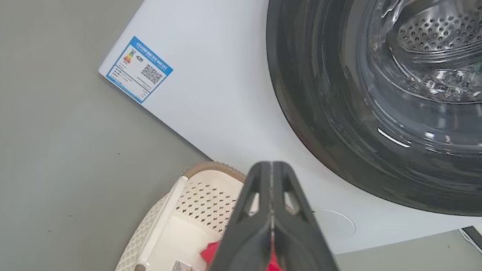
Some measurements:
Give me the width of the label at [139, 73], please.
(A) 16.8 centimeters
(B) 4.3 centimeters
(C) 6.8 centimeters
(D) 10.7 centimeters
C
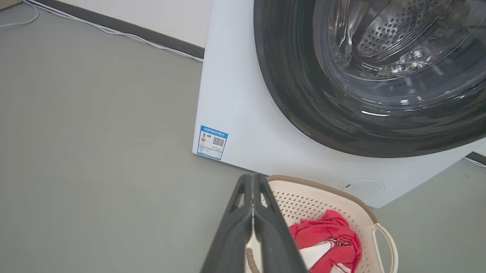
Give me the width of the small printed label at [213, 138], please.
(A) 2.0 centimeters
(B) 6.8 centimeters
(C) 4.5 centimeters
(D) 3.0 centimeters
B
